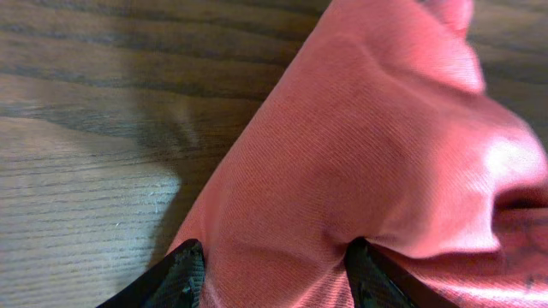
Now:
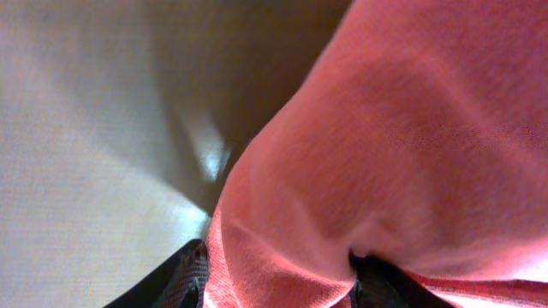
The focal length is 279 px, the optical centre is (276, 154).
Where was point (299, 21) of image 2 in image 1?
[202, 147]
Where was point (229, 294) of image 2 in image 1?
out of view
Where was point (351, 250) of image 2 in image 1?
on the gripper
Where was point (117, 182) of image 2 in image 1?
[66, 277]
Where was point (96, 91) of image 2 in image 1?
[47, 209]
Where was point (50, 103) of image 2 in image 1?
[6, 223]
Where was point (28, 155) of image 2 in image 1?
out of view
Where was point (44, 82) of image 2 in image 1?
[1, 208]
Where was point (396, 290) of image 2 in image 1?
on the gripper
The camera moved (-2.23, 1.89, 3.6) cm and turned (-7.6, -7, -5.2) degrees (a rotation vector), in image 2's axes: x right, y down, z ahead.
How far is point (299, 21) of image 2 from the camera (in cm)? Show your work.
Same point in image 1: (202, 147)
Lens distortion: small
Corrected for the turn = (202, 147) rotated by (7.6, 7, 5.2) degrees = (239, 105)
Disparity in y = 105 - 21 = 84 px
Pixels from centre = 105 - 154 = -49 px
Depth = (focal length · move down - pixels from centre · move ahead) / disparity = (279 · 1.89 - (-49) · 3.6) / 84 = (527.31 - (-176.4)) / 84 = 703.71 / 84 = 8.4 cm
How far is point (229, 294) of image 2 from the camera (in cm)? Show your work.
Same point in image 1: out of view, so can't triangulate
Depth ≈ 10.8 cm
